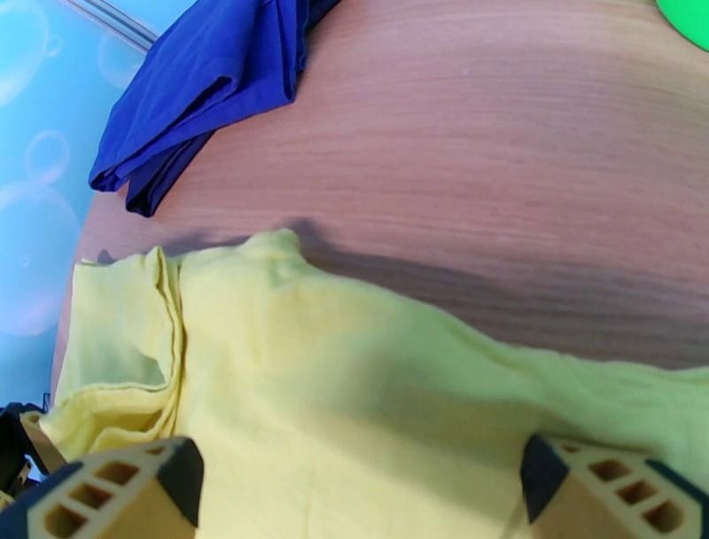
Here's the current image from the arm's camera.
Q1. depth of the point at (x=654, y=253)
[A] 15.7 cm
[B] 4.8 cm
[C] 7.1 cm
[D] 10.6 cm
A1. [D]

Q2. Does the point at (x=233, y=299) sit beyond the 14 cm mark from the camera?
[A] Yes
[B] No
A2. [A]

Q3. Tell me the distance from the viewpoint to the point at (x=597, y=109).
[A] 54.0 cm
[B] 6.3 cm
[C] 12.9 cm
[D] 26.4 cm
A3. [C]

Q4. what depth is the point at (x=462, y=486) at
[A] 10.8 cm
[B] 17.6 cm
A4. [A]

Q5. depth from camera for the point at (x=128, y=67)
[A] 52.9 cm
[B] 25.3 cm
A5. [A]

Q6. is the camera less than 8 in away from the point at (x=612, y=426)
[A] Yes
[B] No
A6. [A]

